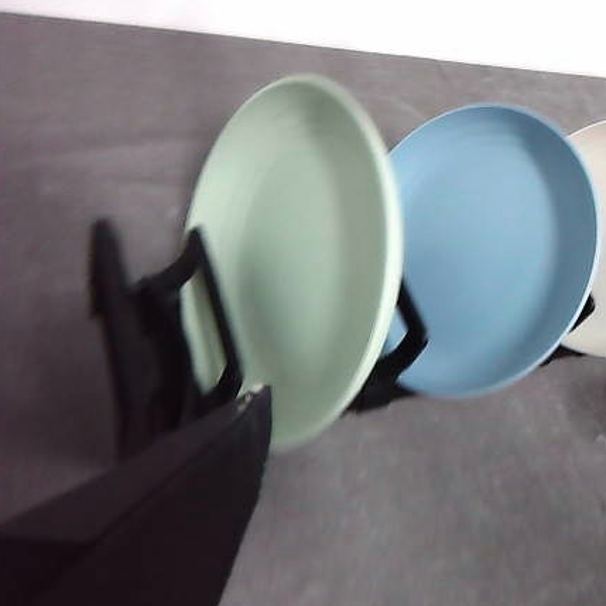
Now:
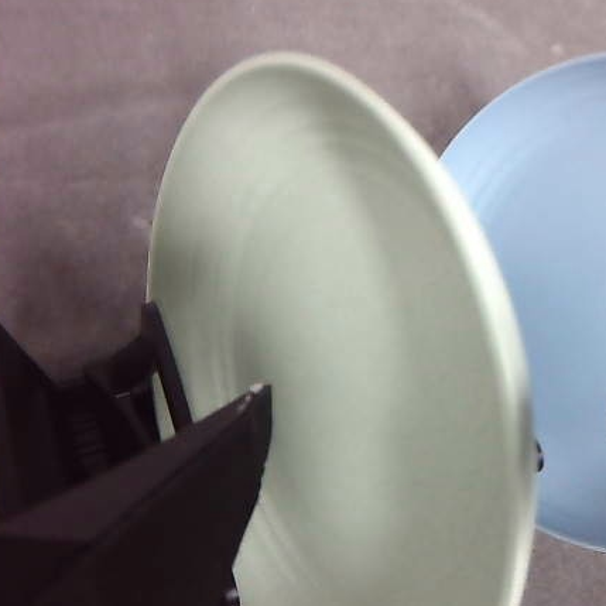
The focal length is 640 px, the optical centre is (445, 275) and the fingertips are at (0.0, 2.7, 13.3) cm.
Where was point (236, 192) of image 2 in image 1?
[248, 171]
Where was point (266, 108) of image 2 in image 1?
[278, 116]
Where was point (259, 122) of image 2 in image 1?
[267, 124]
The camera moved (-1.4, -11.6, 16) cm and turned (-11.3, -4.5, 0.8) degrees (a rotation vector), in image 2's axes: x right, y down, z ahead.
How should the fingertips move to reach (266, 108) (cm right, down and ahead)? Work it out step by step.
In image 1: (278, 116)
Lens distortion: small
Without the rotation = (278, 116) rotated by (11.3, 4.5, -0.8) degrees = (318, -20)
Disparity in y = -20 − 108 = -128 px
Pixels from centre = -20 − 275 = -295 px
Depth = (focal length × move down − pixels from centre × move ahead) / disparity = (640 × (-11.6) − (-295) × 16) / (-128) = (-7424 − (-4720)) / (-128) = -2704 / (-128) = 21.1 cm
Right of the camera = (x − centre x) × depth / focal length = (266 − 445) × 21.1 / 640 = -5.9 cm
Down from the camera = (y − centre y) × depth / focal length = (108 − 275) × 21.1 / 640 = -5.5 cm
Offset = (right, down, depth) − fingertips = (-5.9, -5.5, 21.1) − (0.0, 2.7, 13.3) = (-5.9, -8.2, 7.8) cm
Is that point where the fingertips would close? no
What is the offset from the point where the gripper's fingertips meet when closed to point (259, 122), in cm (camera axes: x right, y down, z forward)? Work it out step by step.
In image 1: (267, 124)
Lens distortion: small
Without the rotation = (267, 124) rotated by (11.3, 4.5, -0.8) degrees = (307, -11)
Disparity in y = -11 − 122 = -133 px
Pixels from centre = -11 − 275 = -286 px
Depth = (focal length × move down − pixels from centre × move ahead) / disparity = (640 × (-11.6) − (-286) × 16) / (-133) = (-7424 − (-4576)) / (-133) = -2848 / (-133) = 21.4 cm
Right of the camera = (x − centre x) × depth / focal length = (259 − 445) × 21.4 / 640 = -6.2 cm
Down from the camera = (y − centre y) × depth / focal length = (122 − 275) × 21.4 / 640 = -5.1 cm
Offset = (right, down, depth) − fingertips = (-6.2, -5.1, 21.4) − (0.0, 2.7, 13.3) = (-6.2, -7.8, 8.1) cm
Is that point where the fingertips would close? no
